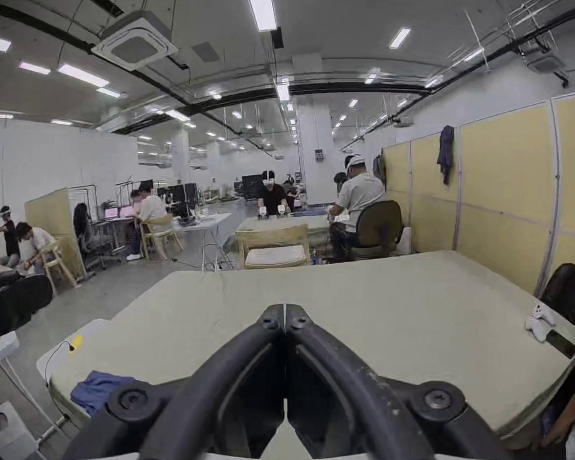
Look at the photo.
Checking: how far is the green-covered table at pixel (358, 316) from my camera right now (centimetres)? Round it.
81 centimetres or so.
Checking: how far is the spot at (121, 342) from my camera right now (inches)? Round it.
Roughly 27 inches from the viewpoint.
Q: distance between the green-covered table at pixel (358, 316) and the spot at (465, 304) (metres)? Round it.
Close to 0.48 metres.
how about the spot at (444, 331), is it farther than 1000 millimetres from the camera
no
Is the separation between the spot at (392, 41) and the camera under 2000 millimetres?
no
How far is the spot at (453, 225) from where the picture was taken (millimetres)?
Somewhere near 1618 millimetres.
